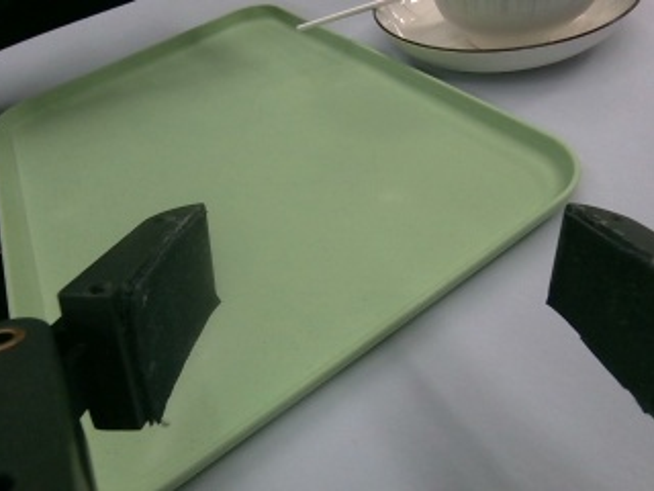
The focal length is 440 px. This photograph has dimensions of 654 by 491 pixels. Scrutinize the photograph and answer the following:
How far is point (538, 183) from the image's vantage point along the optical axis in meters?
0.211

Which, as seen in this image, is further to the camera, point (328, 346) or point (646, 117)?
point (646, 117)

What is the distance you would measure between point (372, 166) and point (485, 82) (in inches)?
4.11

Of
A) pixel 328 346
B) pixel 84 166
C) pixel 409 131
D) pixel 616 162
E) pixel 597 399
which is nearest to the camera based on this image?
pixel 597 399

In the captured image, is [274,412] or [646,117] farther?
[646,117]

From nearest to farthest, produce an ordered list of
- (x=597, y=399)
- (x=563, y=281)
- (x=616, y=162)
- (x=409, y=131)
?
1. (x=563, y=281)
2. (x=597, y=399)
3. (x=616, y=162)
4. (x=409, y=131)

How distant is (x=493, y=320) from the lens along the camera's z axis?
0.559 ft

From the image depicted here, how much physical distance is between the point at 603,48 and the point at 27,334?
34.1 centimetres

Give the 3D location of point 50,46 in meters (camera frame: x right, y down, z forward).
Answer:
(-0.317, -0.229, 0.531)

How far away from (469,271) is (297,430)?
9.2 cm

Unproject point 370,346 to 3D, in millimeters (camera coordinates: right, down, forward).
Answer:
(17, 39, 172)

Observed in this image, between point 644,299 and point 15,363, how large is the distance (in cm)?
10.0

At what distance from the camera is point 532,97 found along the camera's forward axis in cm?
26.2

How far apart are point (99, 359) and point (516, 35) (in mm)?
304

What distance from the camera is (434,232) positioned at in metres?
0.207

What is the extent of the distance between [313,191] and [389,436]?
0.139m

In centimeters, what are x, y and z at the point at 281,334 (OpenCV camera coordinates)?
(-1.9, 3.8, 18.9)

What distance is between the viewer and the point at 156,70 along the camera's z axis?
1.327 ft

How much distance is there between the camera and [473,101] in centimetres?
25.5

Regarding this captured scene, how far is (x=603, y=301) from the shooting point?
85mm

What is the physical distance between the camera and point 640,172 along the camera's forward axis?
0.661ft

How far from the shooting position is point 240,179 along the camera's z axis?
0.271m

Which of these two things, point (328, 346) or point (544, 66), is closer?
point (328, 346)
